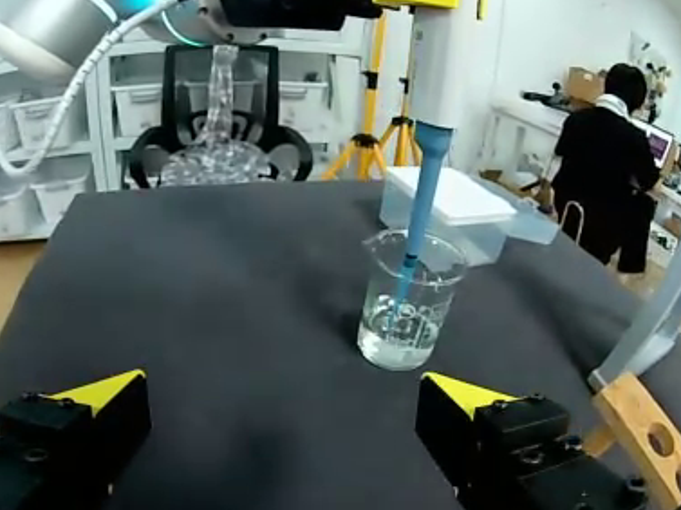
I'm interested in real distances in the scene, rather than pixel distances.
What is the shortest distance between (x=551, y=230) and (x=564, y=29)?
306.5 cm

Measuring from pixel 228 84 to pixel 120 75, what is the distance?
24.90 inches

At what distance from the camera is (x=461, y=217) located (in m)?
0.351

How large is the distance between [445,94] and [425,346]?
16.3cm

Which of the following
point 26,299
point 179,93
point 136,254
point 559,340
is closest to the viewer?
point 26,299

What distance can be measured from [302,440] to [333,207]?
32.5 centimetres

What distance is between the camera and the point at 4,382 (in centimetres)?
17.6

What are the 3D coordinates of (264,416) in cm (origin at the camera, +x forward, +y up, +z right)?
(21.6, -10.0, -4.4)

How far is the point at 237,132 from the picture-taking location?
1342 millimetres

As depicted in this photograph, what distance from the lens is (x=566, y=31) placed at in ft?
7.698

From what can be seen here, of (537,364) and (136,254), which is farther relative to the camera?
(136,254)

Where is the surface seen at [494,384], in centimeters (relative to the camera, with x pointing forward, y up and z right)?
(25.9, -9.6, 11.8)

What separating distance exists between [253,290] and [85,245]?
19.5 cm

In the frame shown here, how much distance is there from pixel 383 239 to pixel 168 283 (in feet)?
0.617

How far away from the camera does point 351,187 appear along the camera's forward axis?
54.9cm

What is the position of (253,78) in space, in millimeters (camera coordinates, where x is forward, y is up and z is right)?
(1288, 658, -308)

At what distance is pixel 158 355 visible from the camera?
0.240 m

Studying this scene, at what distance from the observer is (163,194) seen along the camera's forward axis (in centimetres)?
45.9

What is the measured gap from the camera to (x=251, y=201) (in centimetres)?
46.7

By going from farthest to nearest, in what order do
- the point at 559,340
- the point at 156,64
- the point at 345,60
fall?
the point at 345,60
the point at 156,64
the point at 559,340

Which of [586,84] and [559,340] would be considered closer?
[559,340]

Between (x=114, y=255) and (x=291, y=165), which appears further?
(x=291, y=165)

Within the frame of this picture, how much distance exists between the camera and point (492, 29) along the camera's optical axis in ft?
7.138
